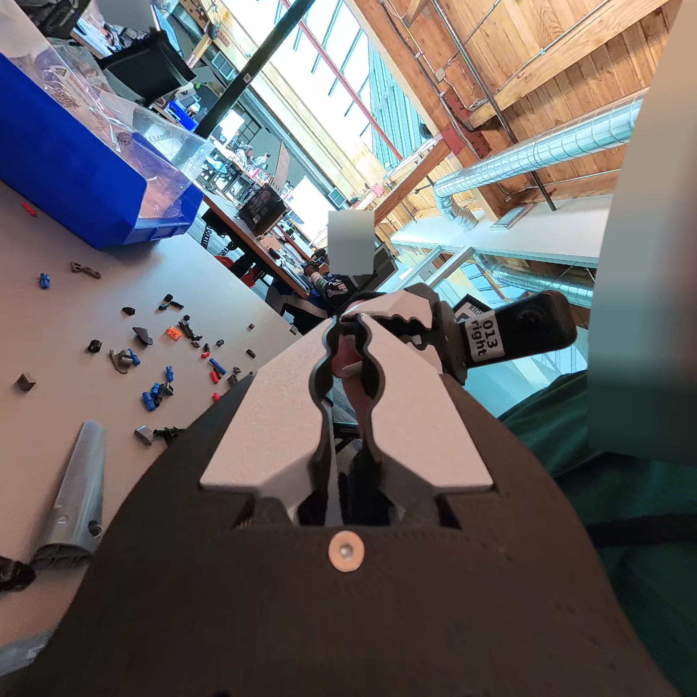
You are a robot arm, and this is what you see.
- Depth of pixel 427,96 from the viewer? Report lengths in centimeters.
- ~351.8 centimeters
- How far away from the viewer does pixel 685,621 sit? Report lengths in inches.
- ~6.5 inches
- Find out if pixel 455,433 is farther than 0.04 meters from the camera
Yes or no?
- yes
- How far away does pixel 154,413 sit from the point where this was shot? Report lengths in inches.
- ~9.3 inches
